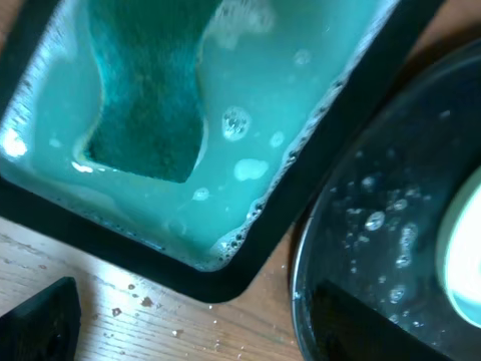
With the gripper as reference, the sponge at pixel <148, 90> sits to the left.
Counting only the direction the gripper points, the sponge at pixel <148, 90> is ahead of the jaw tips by 115 millimeters.
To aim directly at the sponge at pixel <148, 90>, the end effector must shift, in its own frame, up.
